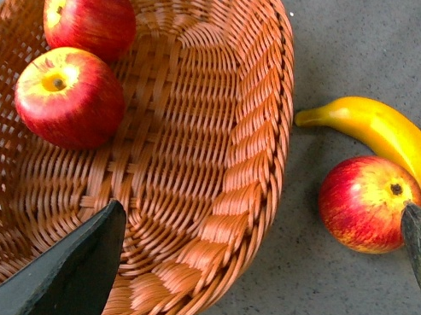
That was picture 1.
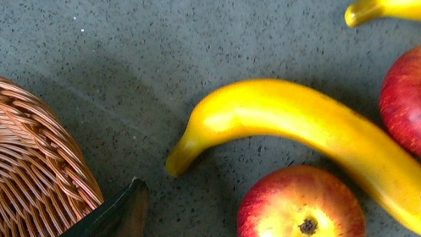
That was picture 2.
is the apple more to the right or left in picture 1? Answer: Left.
